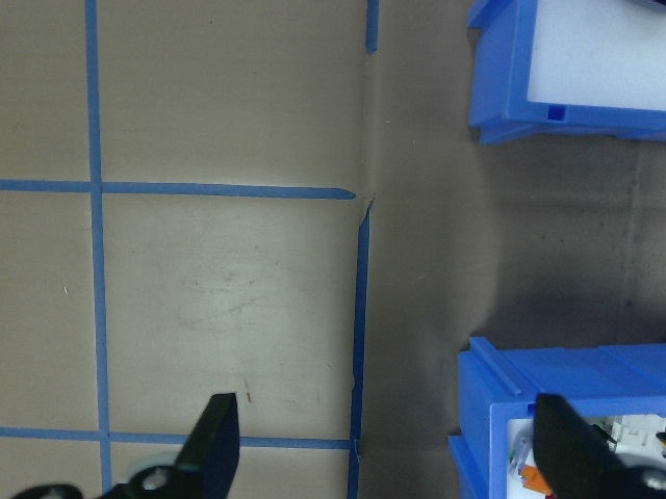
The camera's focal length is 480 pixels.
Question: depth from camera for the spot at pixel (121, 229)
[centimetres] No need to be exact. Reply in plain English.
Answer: The distance from the camera to the spot at pixel (121, 229) is 43 cm.

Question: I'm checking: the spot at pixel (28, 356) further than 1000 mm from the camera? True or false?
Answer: False.

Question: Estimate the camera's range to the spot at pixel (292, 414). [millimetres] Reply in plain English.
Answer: From the viewpoint of this photo, the spot at pixel (292, 414) is 448 mm away.

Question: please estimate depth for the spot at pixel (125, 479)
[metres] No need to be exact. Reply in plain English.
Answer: The spot at pixel (125, 479) is at a depth of 0.46 m.

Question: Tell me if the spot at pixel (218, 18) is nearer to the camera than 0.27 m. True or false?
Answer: False.

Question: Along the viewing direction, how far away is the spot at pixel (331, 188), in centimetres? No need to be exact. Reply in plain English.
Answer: Relative to the camera, the spot at pixel (331, 188) sits at a depth of 42 cm.

